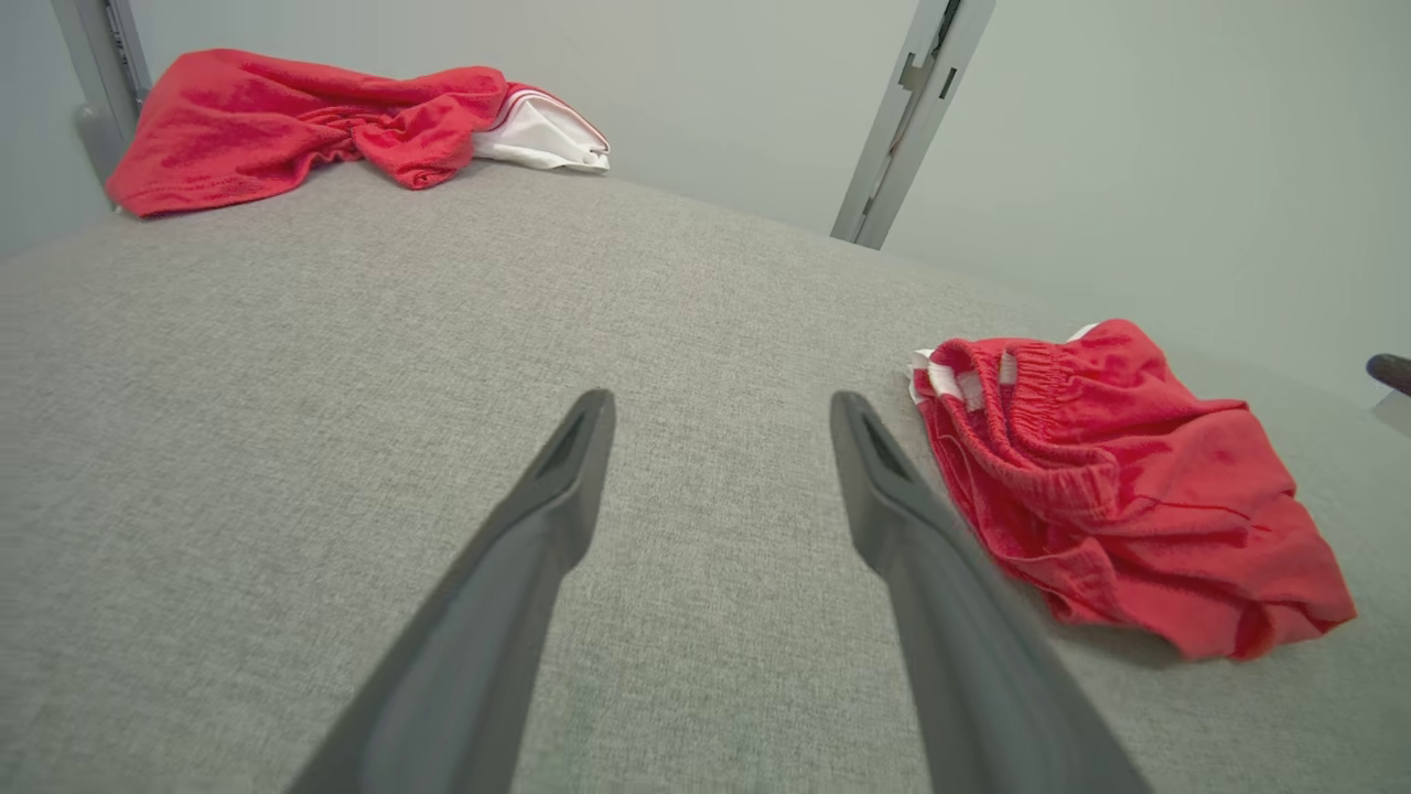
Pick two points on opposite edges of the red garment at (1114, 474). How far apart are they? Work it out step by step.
Physical size ≈ 13.4 cm
Opposite edges: (1041, 341), (1214, 655)
Apparent size = √((1214 - 1041)² + (655 - 341)²) = 359 px
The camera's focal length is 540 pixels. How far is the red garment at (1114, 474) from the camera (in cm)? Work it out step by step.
Distance = focal length × physical size / apparent size = 540 × 13.4 / 359 = 20.2 cm
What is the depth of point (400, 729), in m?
0.052
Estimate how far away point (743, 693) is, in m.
0.162
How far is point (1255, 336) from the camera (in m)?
0.800
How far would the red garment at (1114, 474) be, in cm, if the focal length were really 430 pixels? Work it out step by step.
Distance = focal length × physical size / apparent size = 430 × 13.4 / 359 = 16.1 cm
